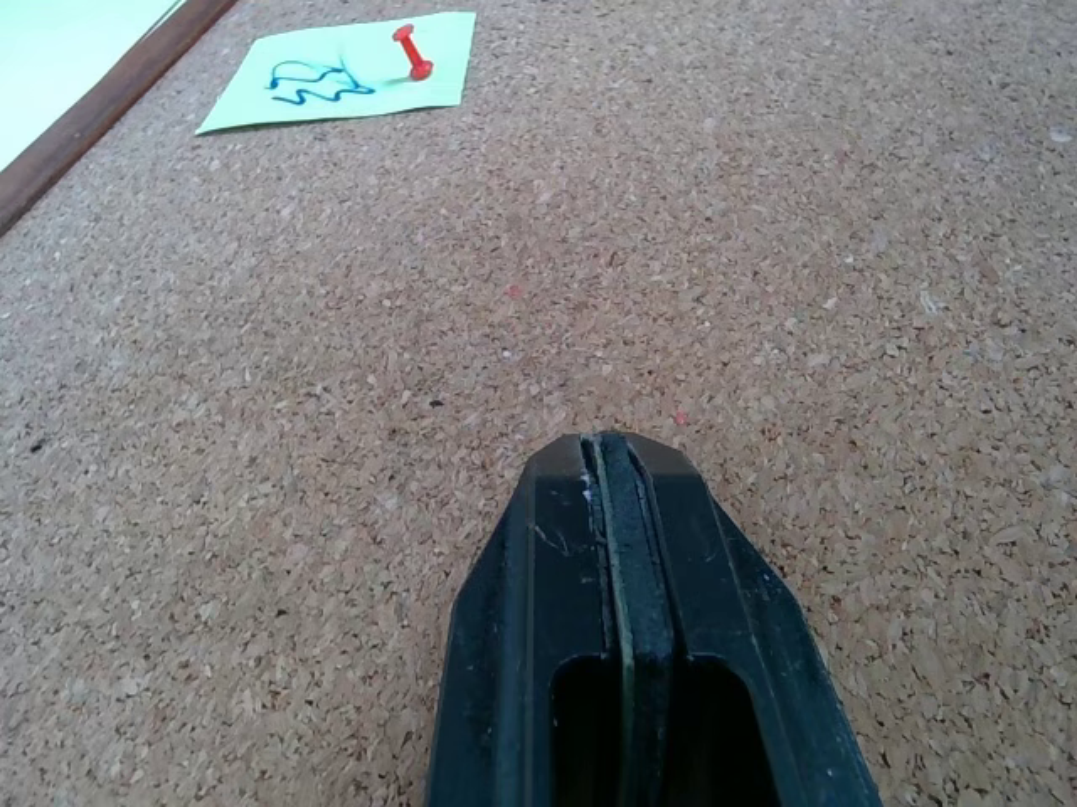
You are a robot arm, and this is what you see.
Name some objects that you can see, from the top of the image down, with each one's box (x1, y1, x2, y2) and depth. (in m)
- green paper note: [199, 12, 475, 133], 0.196 m
- red push pin: [394, 24, 434, 81], 0.191 m

